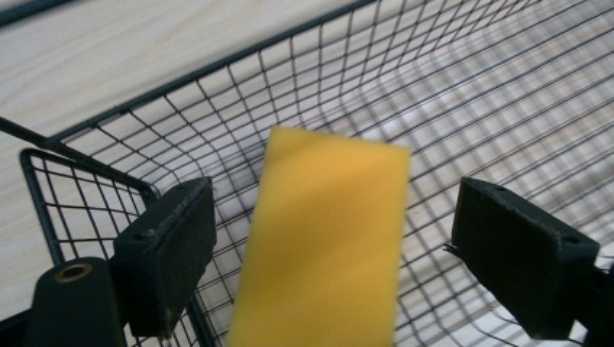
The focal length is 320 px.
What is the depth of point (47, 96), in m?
0.20
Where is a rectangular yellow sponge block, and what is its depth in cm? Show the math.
Pixel: (316, 295)
Opposite edges: (249, 236), (399, 250)
Apparent span = √((399 − 249)² + (250 − 236)²) = 151 px
Actual span ≈ 6.8 cm
Distance = focal length × actual span ÷ apparent span = 320 × 6.8 ÷ 151 = 14.4 cm
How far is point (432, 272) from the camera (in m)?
0.17
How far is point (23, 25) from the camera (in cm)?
21.0
